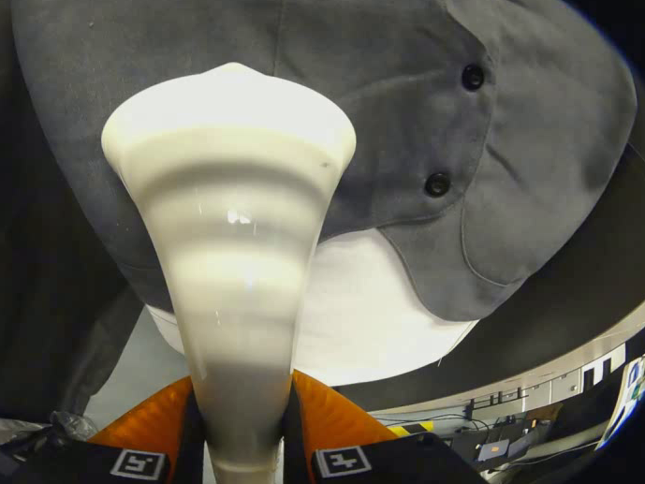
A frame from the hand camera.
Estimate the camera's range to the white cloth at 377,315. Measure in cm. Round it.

Around 21 centimetres.

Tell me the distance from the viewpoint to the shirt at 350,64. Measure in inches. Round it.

4 inches from the camera.

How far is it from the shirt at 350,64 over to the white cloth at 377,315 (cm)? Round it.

Approximately 18 centimetres.

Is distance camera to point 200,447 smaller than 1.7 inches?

no

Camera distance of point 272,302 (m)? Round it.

About 0.10 metres from the camera.

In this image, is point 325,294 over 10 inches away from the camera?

no

